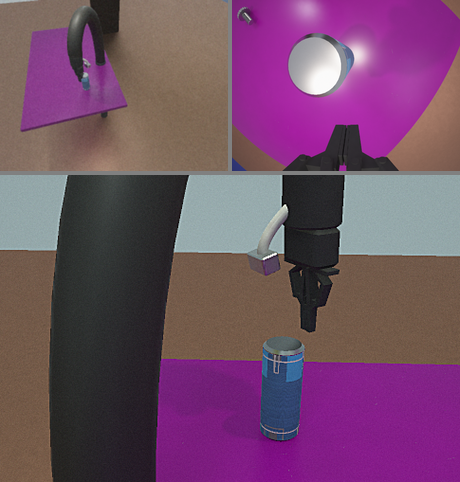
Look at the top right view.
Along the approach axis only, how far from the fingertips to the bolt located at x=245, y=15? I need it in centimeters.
About 10.7 cm.
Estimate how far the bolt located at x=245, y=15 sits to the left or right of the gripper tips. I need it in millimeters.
262 mm to the left or so.
